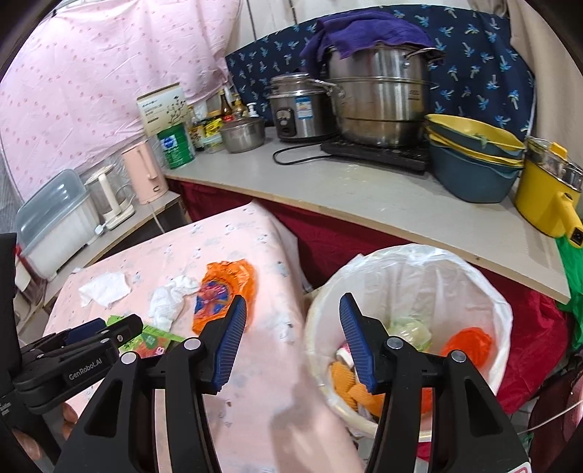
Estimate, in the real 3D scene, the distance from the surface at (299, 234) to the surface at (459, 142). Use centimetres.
about 47.5 cm
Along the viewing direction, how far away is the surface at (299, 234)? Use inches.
about 25.3 in
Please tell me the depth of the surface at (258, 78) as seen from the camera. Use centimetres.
about 93.3 cm
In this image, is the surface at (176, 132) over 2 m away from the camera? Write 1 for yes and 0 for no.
0
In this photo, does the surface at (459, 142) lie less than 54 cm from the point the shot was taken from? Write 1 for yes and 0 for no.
1
